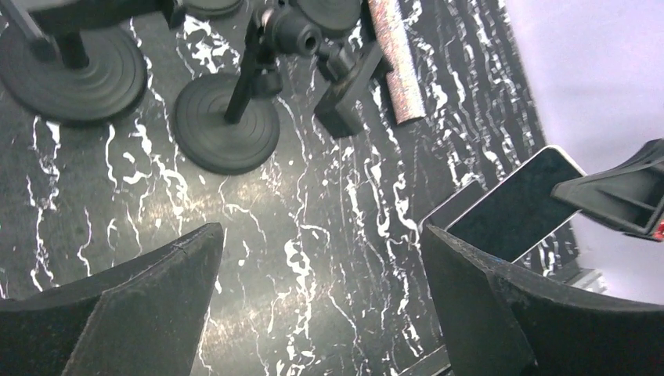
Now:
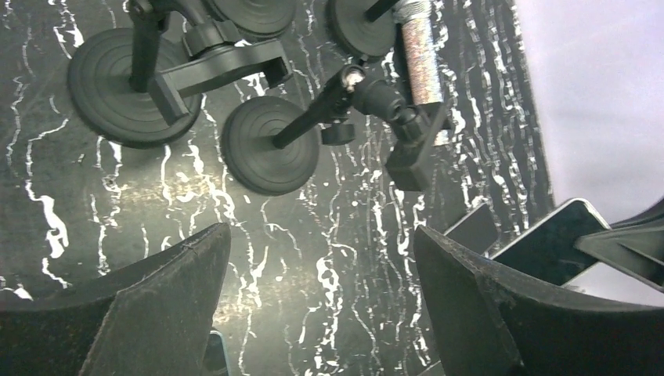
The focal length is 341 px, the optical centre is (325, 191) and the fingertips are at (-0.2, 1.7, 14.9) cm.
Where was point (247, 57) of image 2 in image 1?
out of view
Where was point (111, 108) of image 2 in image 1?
[44, 87]
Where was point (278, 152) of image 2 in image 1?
[232, 127]
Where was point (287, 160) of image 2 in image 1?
[243, 135]
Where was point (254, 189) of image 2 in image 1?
[209, 168]
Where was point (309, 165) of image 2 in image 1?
[269, 141]
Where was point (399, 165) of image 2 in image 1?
[325, 107]
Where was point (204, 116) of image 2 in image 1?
[152, 95]
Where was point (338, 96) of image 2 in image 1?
[257, 41]
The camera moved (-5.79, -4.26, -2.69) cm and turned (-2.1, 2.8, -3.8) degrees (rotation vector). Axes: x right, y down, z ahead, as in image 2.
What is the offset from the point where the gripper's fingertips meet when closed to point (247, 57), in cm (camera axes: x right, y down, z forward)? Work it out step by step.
In image 1: out of view, so can't triangulate
Depth: about 17.9 cm
Right of the camera = (x - centre x) * depth / focal length = (247 - 325) * 17.9 / 341 = -4.1 cm
Down from the camera = (y - centre y) * depth / focal length = (57 - 191) * 17.9 / 341 = -7.0 cm
Offset = (right, down, depth) - fingertips = (-4.1, -7.0, 17.9) - (-0.2, 1.7, 14.9) = (-3.9, -8.7, 3.0) cm
Between the fingers? no
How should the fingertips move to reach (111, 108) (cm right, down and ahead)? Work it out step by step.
In image 1: (44, 87)
Lens distortion: small
Without the rotation = (44, 87) rotated by (2.1, -2.8, 3.8) degrees = (19, 48)
Disparity in x = 19 - 111 = -92 px
Pixels from centre = 19 - 325 = -306 px
Depth = (focal length * move right - pixels from centre * move ahead) / disparity = (341 * (-5.79) - (-306) * (-2.69)) / (-92) = (-1974.39 - 823.14) / (-92) = -2797.53 / (-92) = 30.4 cm
Right of the camera: about -19.4 cm
Down from the camera: about -7.5 cm
Offset = (right, down, depth) - fingertips = (-19.4, -7.5, 30.4) - (-0.2, 1.7, 14.9) = (-19.2, -9.2, 15.5) cm
Between the fingers? no
